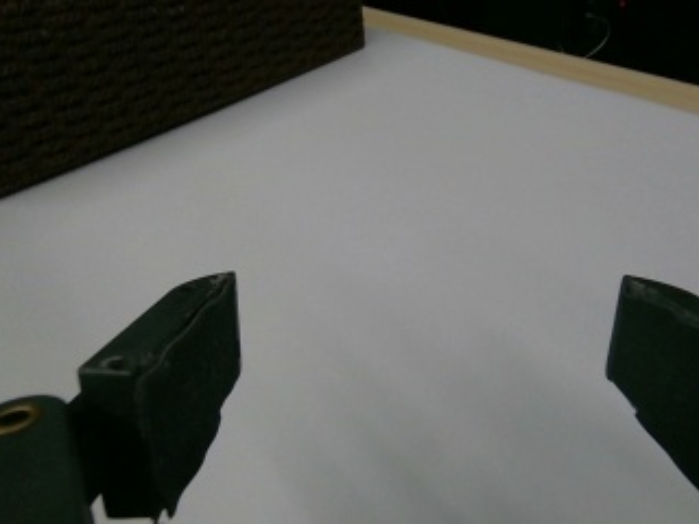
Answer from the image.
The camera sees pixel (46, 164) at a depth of 14.9 in.
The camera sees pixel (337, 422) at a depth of 8.1 in.
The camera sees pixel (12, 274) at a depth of 12.3 in.
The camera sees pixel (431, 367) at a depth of 8.6 in.
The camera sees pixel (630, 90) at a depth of 16.5 in.
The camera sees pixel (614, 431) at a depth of 7.2 in.
